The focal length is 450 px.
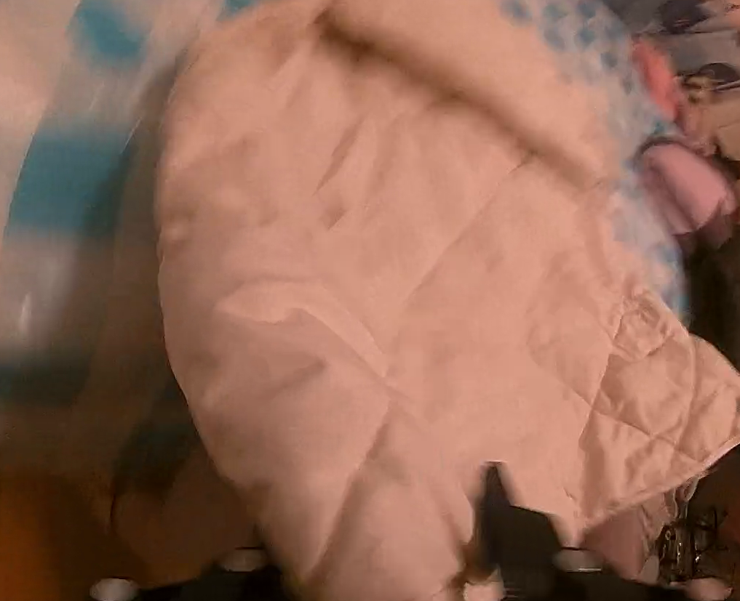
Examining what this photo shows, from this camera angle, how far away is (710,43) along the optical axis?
1070 millimetres

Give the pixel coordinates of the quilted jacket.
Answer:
(410, 296)

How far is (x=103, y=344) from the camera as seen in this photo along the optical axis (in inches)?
7.33

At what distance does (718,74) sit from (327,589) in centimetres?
199.0

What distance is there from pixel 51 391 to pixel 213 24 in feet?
0.788

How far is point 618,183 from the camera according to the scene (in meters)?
0.698

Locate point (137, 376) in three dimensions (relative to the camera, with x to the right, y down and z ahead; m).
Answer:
(-0.125, 0.037, 0.216)

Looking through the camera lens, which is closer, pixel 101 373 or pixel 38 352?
pixel 38 352

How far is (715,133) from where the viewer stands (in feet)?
4.880

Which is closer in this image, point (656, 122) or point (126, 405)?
point (126, 405)

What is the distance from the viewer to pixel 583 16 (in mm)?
817

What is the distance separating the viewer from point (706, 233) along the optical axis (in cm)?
77.3

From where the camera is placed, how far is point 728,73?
45.47 inches

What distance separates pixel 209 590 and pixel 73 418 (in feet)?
0.608

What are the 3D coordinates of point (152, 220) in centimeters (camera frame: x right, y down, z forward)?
(-10.2, -4.0, 19.3)

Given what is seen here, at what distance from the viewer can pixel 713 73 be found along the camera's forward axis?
1194 mm

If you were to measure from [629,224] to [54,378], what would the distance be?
77.7cm
